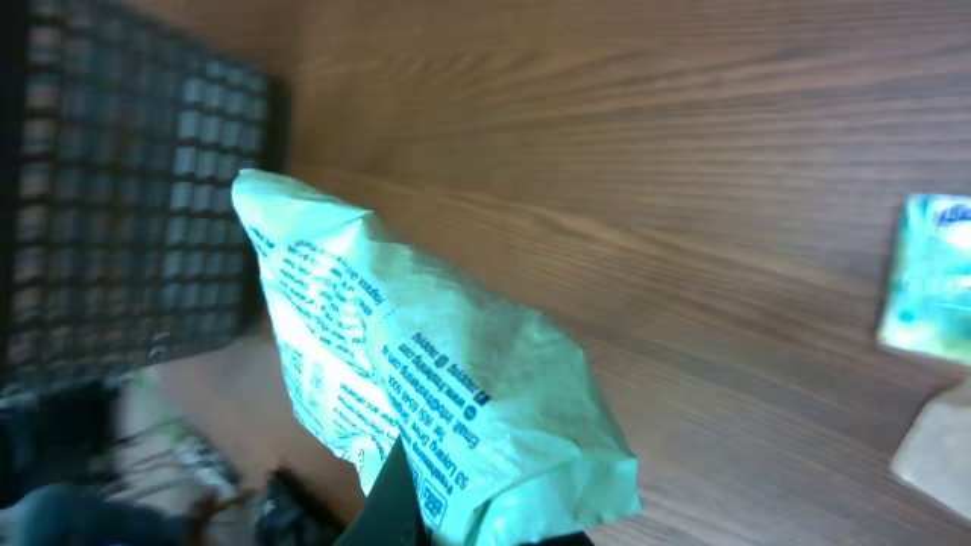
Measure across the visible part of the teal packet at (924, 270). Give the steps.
Actual span ≈ 7.5 cm
Opposite edges: (924, 194), (924, 354)
Span in pixels = 354 - 194 = 160 px
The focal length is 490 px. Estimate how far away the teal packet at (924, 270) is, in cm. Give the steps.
Distance from the camera = focal length × actual span / span in pixels = 490 × 7.5 / 160 = 23.0 cm
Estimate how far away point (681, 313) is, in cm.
31.8
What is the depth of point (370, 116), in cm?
50.8
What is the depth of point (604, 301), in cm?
35.0
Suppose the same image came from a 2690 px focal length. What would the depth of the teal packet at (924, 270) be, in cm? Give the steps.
Distance from the camera = focal length × actual span / span in pixels = 2690 × 7.5 / 160 = 126.1 cm
